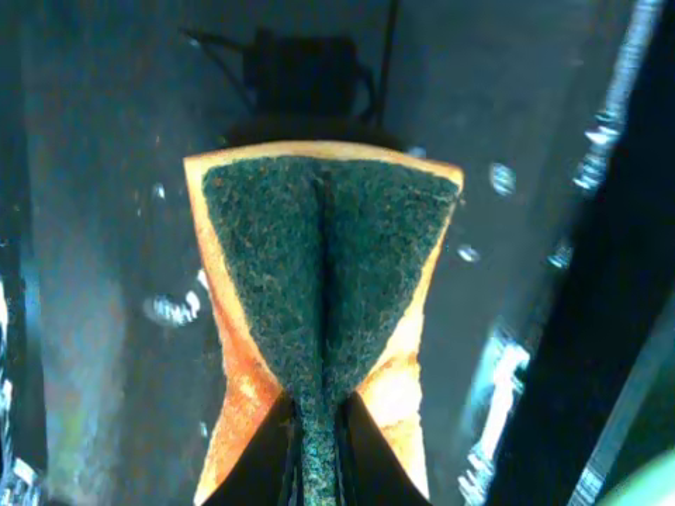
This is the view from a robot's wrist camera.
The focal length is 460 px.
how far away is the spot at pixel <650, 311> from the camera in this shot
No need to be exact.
~0.12 metres
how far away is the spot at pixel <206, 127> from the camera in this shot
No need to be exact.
~0.12 metres
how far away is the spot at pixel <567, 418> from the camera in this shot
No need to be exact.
~0.14 metres
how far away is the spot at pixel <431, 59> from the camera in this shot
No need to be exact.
~0.12 metres
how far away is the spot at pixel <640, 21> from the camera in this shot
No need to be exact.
~0.12 metres
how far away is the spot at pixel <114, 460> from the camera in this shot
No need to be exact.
~0.16 metres
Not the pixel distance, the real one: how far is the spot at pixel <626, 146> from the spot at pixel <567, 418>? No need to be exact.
~0.08 metres
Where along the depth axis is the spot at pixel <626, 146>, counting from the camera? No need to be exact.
~0.12 metres
